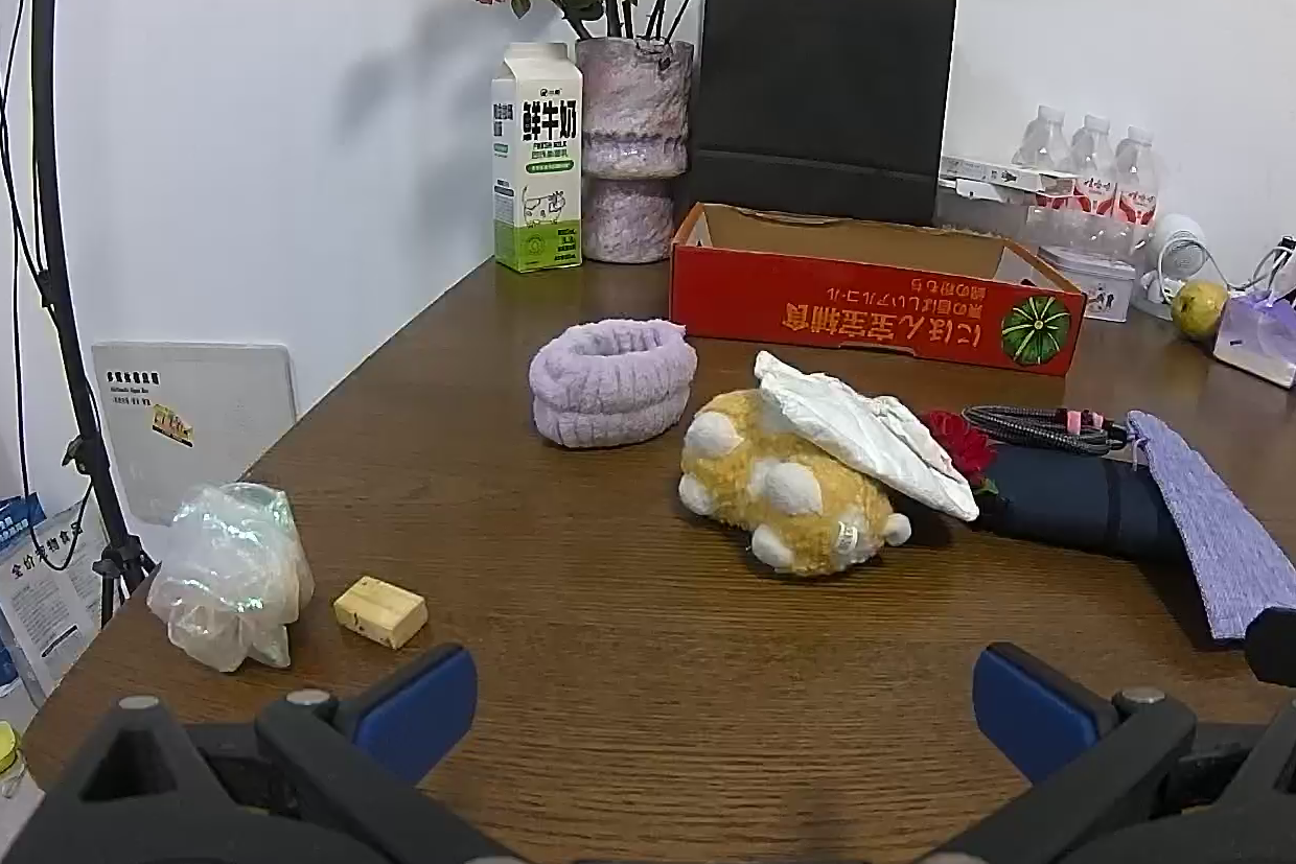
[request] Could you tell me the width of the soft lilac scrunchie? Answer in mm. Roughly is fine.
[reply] about 87 millimetres
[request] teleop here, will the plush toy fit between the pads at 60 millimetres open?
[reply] yes
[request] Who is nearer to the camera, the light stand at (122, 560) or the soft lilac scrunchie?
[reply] the soft lilac scrunchie
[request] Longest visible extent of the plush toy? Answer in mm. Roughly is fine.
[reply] about 94 millimetres
